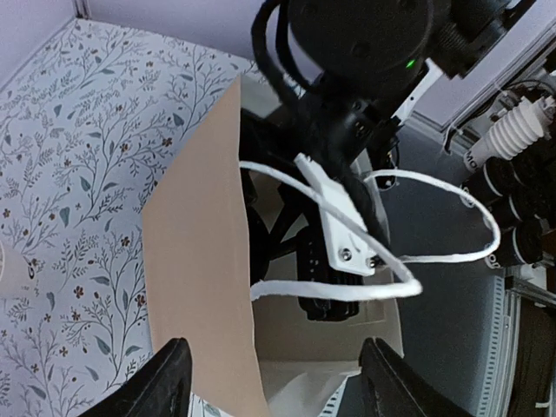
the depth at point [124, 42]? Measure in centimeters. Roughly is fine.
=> about 54 cm
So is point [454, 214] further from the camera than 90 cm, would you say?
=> no
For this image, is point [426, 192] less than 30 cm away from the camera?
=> no
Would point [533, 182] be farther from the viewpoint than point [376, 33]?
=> yes
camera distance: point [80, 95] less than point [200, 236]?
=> no
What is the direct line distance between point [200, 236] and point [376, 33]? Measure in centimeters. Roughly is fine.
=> about 15 cm
